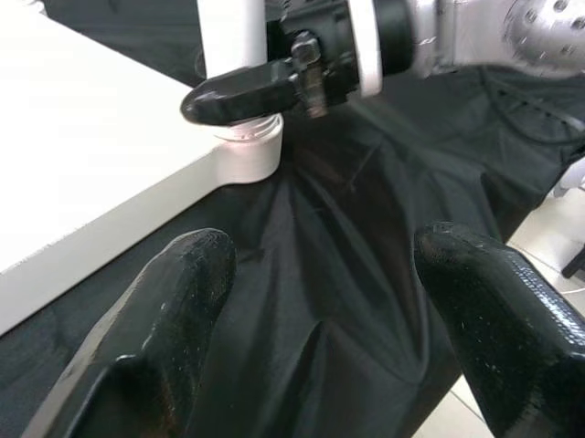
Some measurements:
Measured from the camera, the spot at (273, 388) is 15.6 cm away.
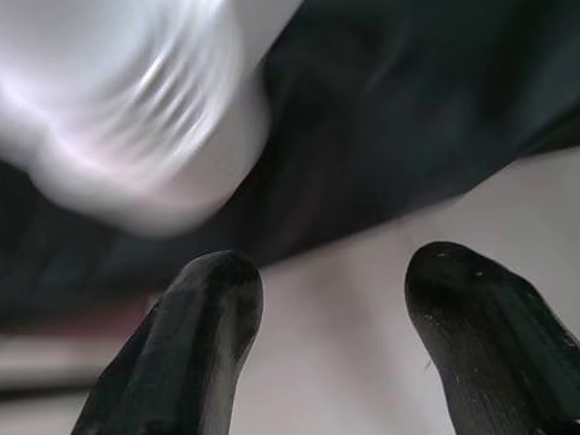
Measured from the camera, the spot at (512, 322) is 6.7 cm away.
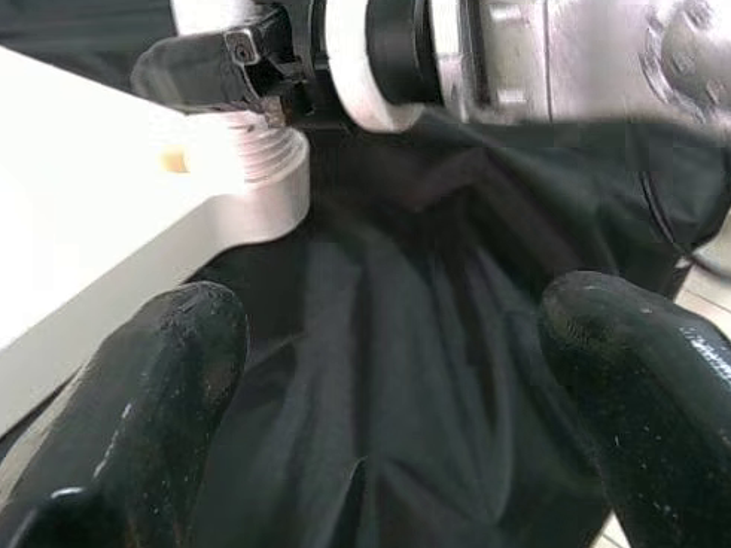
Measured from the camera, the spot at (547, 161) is 28.8 cm away.
